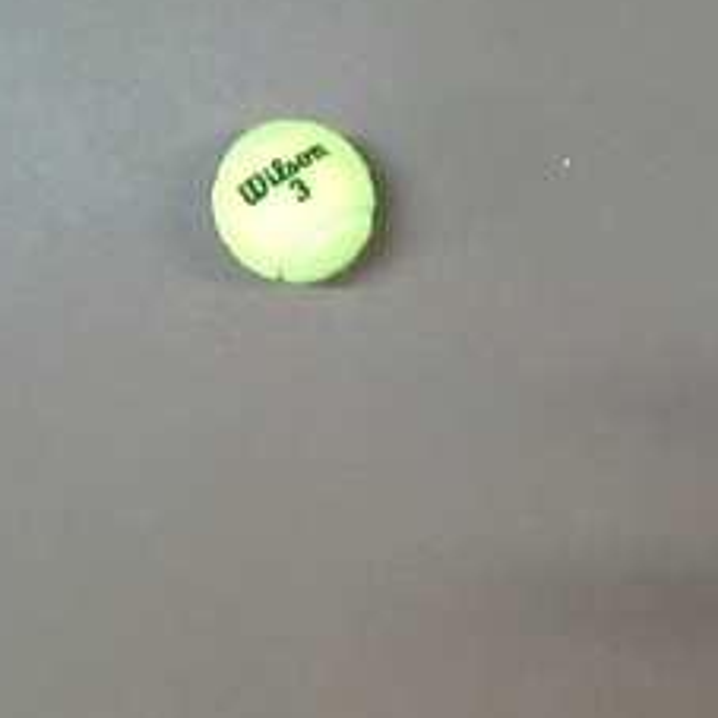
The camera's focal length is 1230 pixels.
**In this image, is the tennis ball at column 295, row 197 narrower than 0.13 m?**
yes

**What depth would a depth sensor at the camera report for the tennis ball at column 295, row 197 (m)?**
approximately 0.503 m

